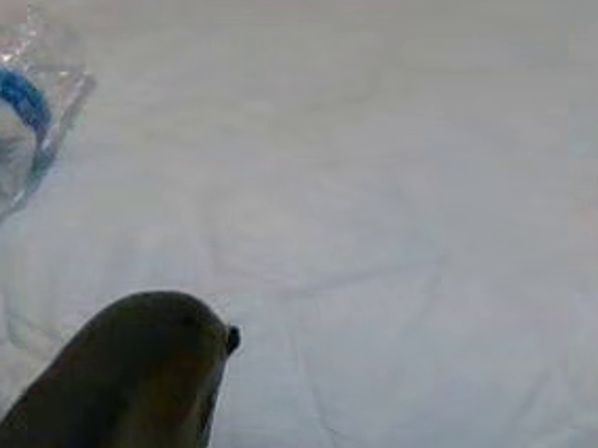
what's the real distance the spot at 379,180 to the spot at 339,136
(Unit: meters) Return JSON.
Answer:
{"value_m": 0.062}
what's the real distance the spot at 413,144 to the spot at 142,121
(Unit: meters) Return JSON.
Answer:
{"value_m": 0.181}
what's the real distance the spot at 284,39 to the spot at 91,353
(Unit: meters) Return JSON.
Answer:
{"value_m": 0.635}
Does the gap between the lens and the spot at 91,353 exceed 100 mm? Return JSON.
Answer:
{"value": false}
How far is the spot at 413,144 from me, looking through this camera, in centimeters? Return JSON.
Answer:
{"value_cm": 53.2}
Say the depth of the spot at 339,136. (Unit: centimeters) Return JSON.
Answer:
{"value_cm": 54.8}
